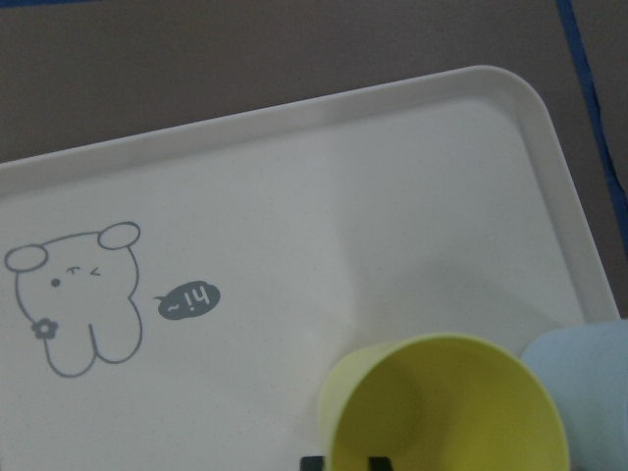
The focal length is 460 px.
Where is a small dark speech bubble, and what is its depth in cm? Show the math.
Position in the image: (194, 298)
Endpoints: (160, 312), (217, 289)
Apparent size = sqrt((217 - 160)^2 + (312 - 289)^2) = 61 px
True size: about 2.8 cm
Distance = focal length * true size / apparent size = 460 * 2.8 / 61 = 21.1 cm
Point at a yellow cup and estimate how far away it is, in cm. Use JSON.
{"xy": [442, 401], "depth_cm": 20.2}
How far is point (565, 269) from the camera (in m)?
0.243
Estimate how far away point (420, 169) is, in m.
0.241
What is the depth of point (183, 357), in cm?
20.9
